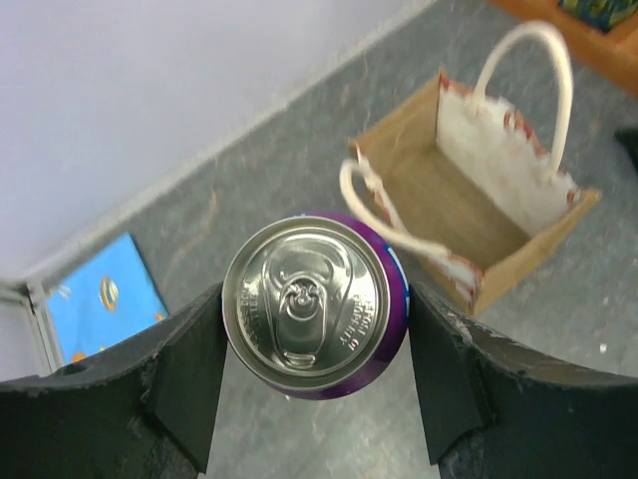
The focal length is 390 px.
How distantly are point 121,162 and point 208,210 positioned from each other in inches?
5.79

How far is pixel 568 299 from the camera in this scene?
460 millimetres

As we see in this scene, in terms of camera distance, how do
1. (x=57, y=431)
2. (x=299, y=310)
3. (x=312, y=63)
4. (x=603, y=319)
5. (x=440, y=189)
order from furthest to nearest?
(x=312, y=63), (x=440, y=189), (x=603, y=319), (x=299, y=310), (x=57, y=431)

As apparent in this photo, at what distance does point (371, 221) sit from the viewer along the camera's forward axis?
31.6 cm

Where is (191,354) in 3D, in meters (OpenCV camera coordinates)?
(-0.034, 0.029, 0.098)

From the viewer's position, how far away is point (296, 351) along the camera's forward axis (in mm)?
125

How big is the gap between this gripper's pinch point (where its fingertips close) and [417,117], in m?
0.357

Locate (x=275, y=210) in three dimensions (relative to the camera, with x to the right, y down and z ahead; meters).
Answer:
(-0.075, -0.044, 0.596)

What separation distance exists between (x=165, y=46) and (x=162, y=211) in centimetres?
26.4

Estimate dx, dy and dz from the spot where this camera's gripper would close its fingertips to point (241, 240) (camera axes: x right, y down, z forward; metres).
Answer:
(-0.125, -0.016, 0.445)

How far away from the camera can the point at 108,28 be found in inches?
17.18

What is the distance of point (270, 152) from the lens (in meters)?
0.631

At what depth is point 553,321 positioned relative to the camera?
1.498ft

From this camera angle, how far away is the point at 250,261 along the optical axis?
131mm

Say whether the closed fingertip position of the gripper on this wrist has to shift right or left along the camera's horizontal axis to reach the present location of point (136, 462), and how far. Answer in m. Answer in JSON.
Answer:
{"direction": "left", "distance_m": 0.033}

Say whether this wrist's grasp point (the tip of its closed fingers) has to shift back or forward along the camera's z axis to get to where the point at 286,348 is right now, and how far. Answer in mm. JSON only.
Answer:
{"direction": "back", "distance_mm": 24}

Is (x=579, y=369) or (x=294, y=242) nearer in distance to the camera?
(x=579, y=369)

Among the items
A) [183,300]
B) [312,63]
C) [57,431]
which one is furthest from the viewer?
[312,63]

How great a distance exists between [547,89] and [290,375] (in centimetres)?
59.6

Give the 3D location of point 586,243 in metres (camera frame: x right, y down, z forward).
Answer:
(0.322, 0.007, 0.474)

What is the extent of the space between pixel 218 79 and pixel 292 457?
1.709ft

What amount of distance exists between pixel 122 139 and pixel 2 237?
9.74 inches

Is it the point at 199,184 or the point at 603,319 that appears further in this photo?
the point at 199,184

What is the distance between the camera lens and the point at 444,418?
0.099m

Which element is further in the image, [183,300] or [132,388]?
[183,300]

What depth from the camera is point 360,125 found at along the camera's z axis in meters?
0.606

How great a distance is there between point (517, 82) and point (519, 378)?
615 mm
